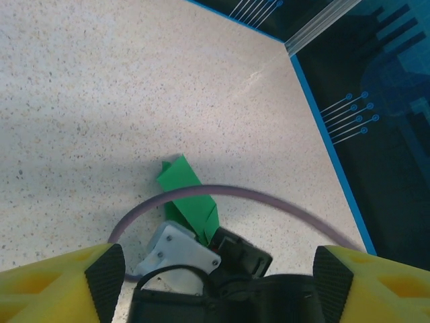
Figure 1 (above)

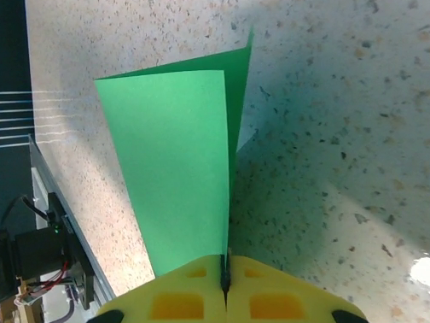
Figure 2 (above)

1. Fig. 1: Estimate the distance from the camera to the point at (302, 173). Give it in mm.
625 mm
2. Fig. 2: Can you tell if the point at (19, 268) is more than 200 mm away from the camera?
Yes
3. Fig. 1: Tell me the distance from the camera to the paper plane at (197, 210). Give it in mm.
386 mm
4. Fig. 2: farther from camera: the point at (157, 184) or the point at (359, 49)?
The point at (157, 184)
